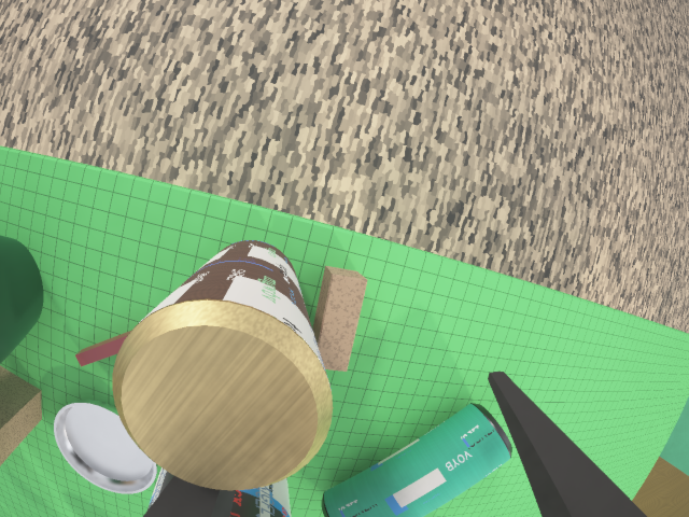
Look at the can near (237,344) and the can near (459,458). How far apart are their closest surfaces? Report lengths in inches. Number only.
4.8
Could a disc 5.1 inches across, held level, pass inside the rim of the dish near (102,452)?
No
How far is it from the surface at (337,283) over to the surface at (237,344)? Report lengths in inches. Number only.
4.5
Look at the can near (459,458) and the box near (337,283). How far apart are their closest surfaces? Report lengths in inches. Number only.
3.3
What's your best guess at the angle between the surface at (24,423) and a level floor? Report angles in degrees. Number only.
90
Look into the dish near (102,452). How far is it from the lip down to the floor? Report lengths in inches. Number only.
0.4
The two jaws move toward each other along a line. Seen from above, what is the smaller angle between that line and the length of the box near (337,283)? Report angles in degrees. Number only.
76
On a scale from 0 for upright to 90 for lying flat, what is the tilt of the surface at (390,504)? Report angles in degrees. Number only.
52
